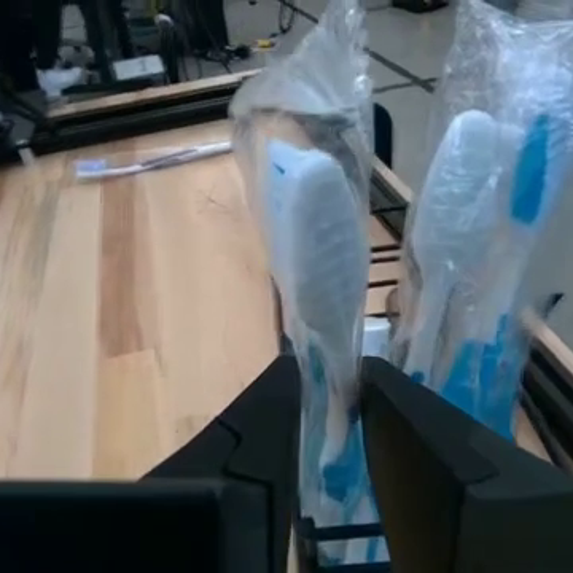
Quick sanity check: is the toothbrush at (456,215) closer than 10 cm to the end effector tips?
yes

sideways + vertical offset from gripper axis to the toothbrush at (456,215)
2.9 cm right, then 3.0 cm up

